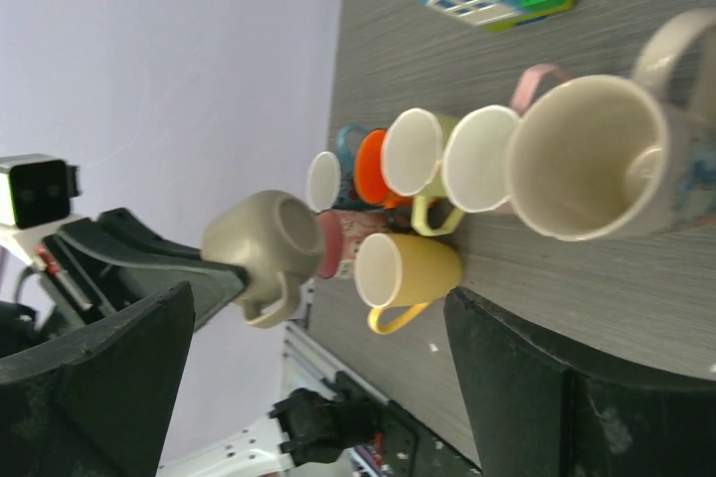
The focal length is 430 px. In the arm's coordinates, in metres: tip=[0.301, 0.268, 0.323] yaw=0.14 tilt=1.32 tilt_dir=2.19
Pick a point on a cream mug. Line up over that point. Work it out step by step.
Cream mug: pixel (626, 164)
Spot straight below the gripper: (704, 301)
Offset right in the picture ≈ -0.027 m
Offset up in the picture ≈ 0.105 m
Picture right, in the arm's axes = (cos(yaw), sin(yaw)) = (cos(0.14), sin(0.14)) = (0.990, 0.140)
Picture up, in the arm's axes = (-sin(yaw), cos(yaw)) = (-0.140, 0.990)
Move = offset right × picture right + offset up × picture up = -0.027 × (0.990, 0.140) + 0.105 × (-0.140, 0.990) = (-0.041, 0.100) m
Goal = tip + move = (0.301, 0.268) + (-0.041, 0.100) = (0.260, 0.368) m
Length of the move = √((-0.041)² + 0.100²) = 0.108 m
Already lined up (within 0.02 m)? 0.108 ≥ 0.02, so no
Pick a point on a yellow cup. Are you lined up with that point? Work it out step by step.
Yellow cup: pixel (410, 268)
Spot straight below the gripper: (704, 301)
Offset right in the picture ≈ -0.207 m
Offset up in the picture ≈ 0.037 m
Picture right, in the arm's axes = (cos(yaw), sin(yaw)) = (cos(0.14), sin(0.14)) = (0.990, 0.140)
Picture up, in the arm's axes = (-sin(yaw), cos(yaw)) = (-0.140, 0.990)
Move = offset right × picture right + offset up × picture up = -0.207 × (0.990, 0.140) + 0.037 × (-0.140, 0.990) = (-0.210, 0.008) m
Goal = tip + move = (0.301, 0.268) + (-0.210, 0.008) = (0.091, 0.276) m
Length of the move = √((-0.210)² + 0.008²) = 0.210 m
Lined up (within 0.02 m)? 0.210 ≥ 0.02, so no
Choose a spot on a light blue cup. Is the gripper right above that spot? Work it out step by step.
Light blue cup: pixel (330, 188)
Spot straight below the gripper: (704, 301)
Offset right in the picture ≈ -0.335 m
Offset up in the picture ≈ 0.152 m
Picture right, in the arm's axes = (cos(yaw), sin(yaw)) = (cos(0.14), sin(0.14)) = (0.990, 0.140)
Picture up, in the arm's axes = (-sin(yaw), cos(yaw)) = (-0.140, 0.990)
Move = offset right × picture right + offset up × picture up = -0.335 × (0.990, 0.140) + 0.152 × (-0.140, 0.990) = (-0.353, 0.104) m
Goal = tip + move = (0.301, 0.268) + (-0.353, 0.104) = (-0.052, 0.372) m
Length of the move = √((-0.353)² + 0.104²) = 0.368 m
Lined up (within 0.02 m)? 0.368 ≥ 0.02, so no
